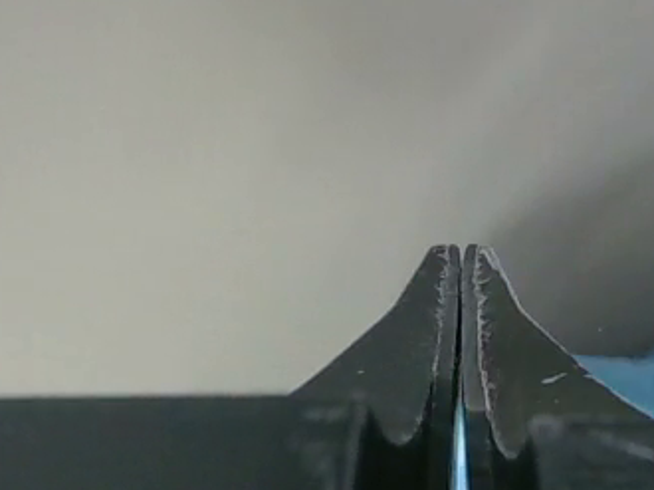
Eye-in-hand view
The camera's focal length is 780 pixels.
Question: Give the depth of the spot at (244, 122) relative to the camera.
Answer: Depth: 19.9 centimetres.

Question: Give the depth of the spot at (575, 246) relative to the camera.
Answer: Depth: 19.8 centimetres.

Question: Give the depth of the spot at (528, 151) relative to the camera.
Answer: Depth: 19.1 centimetres.

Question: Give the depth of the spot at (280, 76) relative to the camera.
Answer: Depth: 19.3 centimetres.

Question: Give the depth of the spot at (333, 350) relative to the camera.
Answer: Depth: 22.0 centimetres.

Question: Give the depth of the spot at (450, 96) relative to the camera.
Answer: Depth: 18.9 centimetres.

